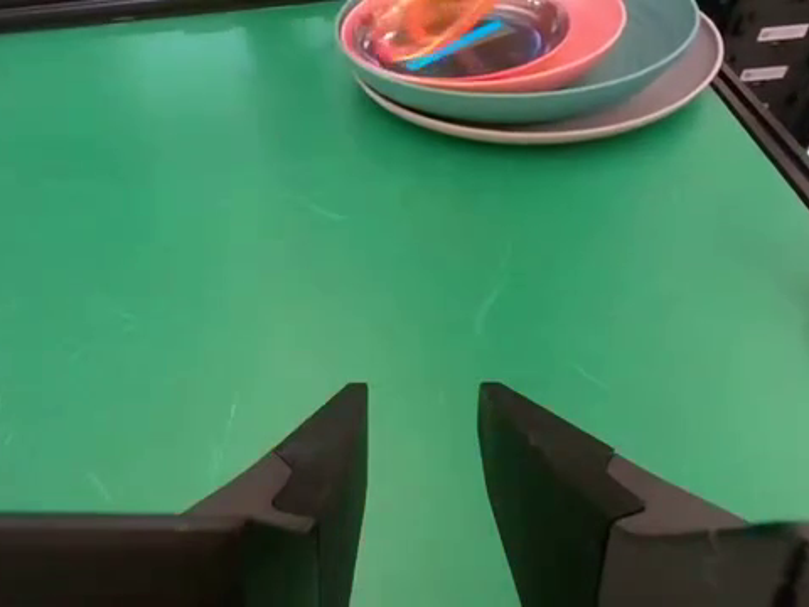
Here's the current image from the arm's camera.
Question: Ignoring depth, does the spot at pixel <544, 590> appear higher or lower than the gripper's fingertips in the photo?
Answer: lower

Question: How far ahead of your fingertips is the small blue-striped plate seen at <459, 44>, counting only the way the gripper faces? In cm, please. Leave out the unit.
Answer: 34.2

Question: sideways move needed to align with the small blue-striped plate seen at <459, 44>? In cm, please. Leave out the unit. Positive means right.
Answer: 5.3

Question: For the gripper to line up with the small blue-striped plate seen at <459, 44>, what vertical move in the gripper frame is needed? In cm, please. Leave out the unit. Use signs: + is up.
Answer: 10.1

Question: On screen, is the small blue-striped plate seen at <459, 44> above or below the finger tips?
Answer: above

